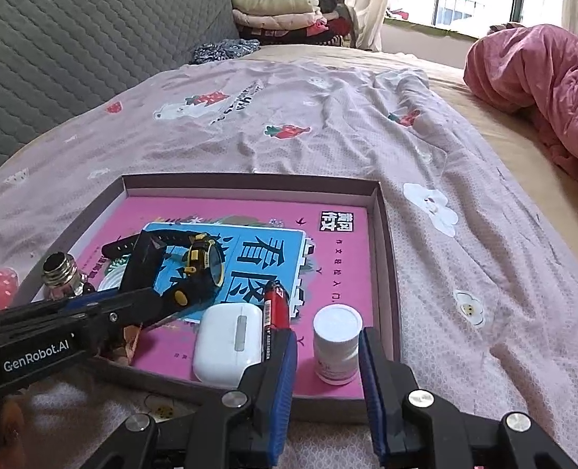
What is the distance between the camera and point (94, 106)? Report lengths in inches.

31.3 in

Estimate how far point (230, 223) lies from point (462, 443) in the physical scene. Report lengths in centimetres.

28.5 cm

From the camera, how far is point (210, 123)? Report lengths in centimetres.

55.3 cm

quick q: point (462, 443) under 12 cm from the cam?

yes

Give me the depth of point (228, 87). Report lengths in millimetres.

735 mm

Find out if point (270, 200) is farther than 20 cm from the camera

yes

